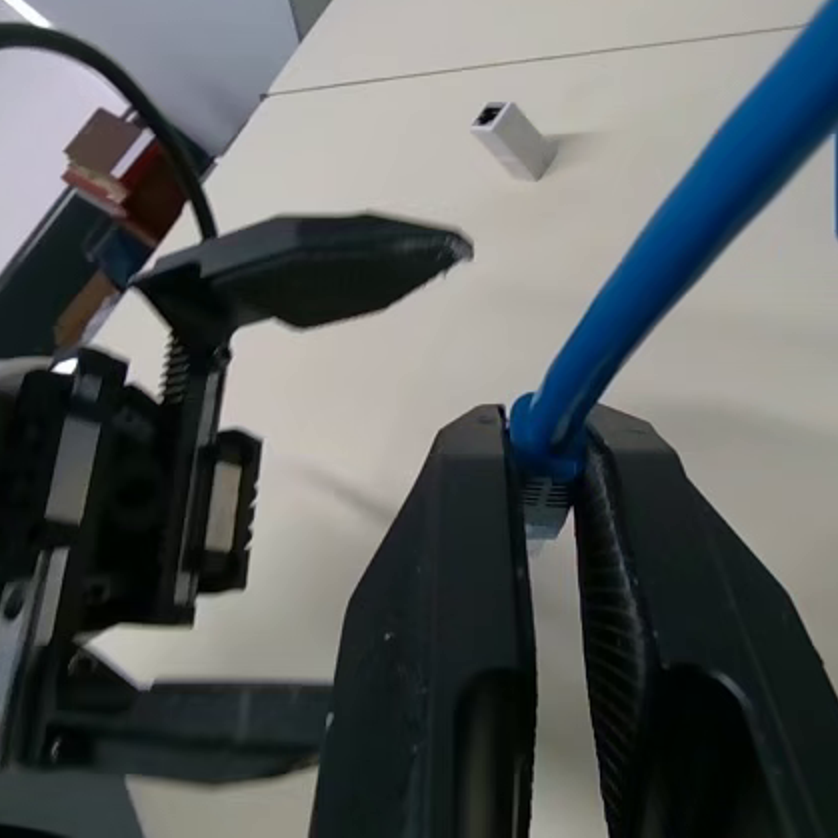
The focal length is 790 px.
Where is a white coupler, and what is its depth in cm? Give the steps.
Pixel: (505, 139)
Edge pixels: (481, 111), (548, 169)
Span in the image = sqrt((548 - 481)^2 + (169 - 111)^2) = 89 px
Real span ≈ 3.9 cm
Distance = focal length * real span / span in the image = 790 * 3.9 / 89 = 34.6 cm
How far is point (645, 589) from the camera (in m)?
0.065
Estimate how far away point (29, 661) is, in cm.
14.5
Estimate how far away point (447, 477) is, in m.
0.075
